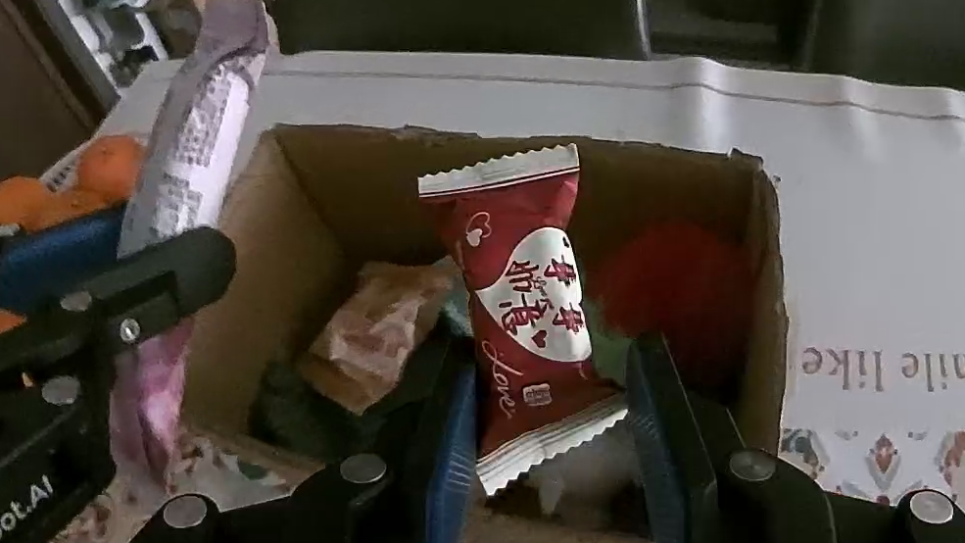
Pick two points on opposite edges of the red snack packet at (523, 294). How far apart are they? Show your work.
Actual size ~ 6.1 cm
Endpoints: (495, 159), (557, 454)
Size in the image = sqrt((557 - 495)**2 + (454 - 159)**2) = 301 px
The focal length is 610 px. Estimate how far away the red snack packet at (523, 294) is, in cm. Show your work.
Distance from the camera = focal length * actual size / size in the image = 610 * 6.1 / 301 = 12.4 cm
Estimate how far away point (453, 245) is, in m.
0.120
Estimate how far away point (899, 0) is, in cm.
44.8
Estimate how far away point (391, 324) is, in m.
0.281
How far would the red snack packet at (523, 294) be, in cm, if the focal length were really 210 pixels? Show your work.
Distance from the camera = focal length * actual size / size in the image = 210 * 6.1 / 301 = 4.3 cm
